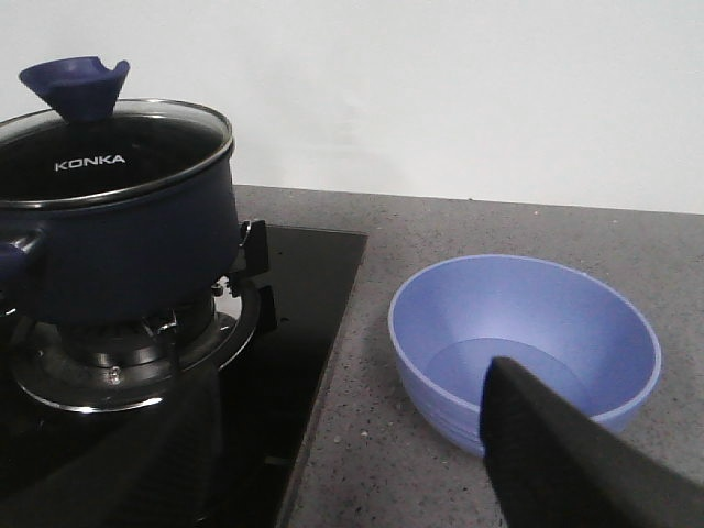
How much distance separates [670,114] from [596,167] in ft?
0.263

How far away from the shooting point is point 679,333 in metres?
0.413

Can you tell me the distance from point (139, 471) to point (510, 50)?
1.738ft

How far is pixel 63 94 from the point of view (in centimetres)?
31.1

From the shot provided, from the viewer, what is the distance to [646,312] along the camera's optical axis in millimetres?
436

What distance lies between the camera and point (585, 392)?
1.127 feet

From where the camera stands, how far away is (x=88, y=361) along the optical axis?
0.364m

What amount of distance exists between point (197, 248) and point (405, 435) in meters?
0.173

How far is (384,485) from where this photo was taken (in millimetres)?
307

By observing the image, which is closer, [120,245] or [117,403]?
[120,245]

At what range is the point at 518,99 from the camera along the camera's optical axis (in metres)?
0.543

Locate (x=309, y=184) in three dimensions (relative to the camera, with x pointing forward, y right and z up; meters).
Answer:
(0.636, -0.055, 0.081)

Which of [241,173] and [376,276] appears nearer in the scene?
[376,276]

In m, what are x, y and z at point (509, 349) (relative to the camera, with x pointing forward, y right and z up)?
(0.382, 0.109, -0.068)

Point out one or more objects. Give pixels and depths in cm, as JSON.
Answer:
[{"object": "pot", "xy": [116, 248], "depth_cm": 29.8}, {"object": "blue bowl", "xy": [527, 347], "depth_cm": 38.4}]

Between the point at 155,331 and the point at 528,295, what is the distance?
25.0cm

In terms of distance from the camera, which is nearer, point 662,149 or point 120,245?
point 120,245

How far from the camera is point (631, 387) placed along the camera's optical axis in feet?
0.946
